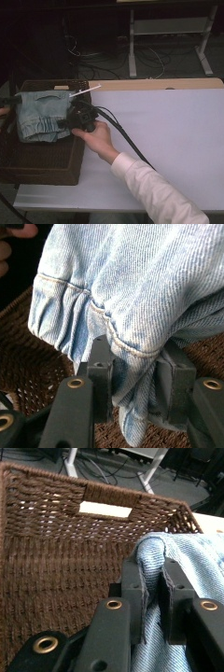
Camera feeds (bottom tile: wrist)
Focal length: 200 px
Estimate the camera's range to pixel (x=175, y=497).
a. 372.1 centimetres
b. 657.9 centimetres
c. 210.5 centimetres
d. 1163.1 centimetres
c. 210.5 centimetres
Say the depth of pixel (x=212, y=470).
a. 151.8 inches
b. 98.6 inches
b. 98.6 inches
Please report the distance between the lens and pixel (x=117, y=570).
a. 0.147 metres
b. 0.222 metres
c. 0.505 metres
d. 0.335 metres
d. 0.335 metres
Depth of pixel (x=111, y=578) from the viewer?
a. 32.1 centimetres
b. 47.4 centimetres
a. 32.1 centimetres
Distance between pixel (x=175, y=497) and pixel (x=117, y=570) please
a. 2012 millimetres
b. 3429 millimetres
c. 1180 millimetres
a. 2012 millimetres
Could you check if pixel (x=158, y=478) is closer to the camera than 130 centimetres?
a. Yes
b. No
b. No
